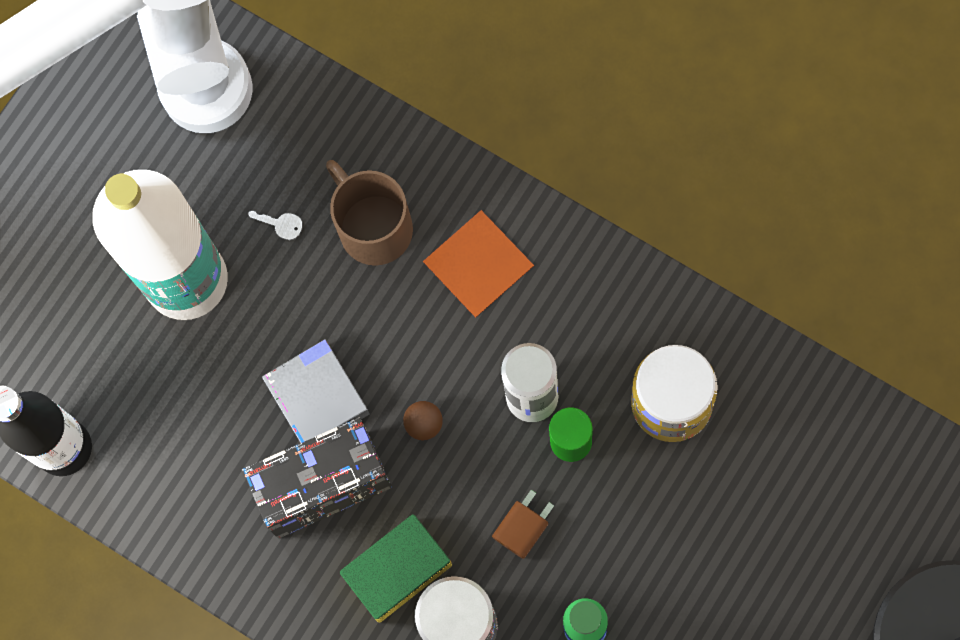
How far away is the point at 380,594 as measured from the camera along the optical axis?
2045 mm

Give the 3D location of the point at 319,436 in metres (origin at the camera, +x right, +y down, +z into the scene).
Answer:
(-0.158, 0.114, 2.038)

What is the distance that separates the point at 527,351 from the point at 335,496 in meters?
0.24

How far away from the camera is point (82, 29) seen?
75.51 inches

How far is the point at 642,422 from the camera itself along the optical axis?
6.790 feet

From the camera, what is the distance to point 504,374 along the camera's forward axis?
1.99m

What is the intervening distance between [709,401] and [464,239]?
0.33 metres

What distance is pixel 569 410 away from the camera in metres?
2.04

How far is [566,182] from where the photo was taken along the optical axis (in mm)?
3138

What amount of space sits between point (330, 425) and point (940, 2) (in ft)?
4.93

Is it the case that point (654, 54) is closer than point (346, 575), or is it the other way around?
point (346, 575)

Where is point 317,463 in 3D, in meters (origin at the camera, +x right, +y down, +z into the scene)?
(-0.159, 0.140, 2.032)

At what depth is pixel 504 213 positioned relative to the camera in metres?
2.17

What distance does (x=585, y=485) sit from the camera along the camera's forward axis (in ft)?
6.87

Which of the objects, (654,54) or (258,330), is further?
(654,54)

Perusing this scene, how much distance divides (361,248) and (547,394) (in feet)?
0.83

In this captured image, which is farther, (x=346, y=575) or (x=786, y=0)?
(x=786, y=0)

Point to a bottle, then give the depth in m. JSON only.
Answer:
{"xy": [585, 620], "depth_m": 1.949}

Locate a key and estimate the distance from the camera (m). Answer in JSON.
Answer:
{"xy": [282, 224], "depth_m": 2.173}
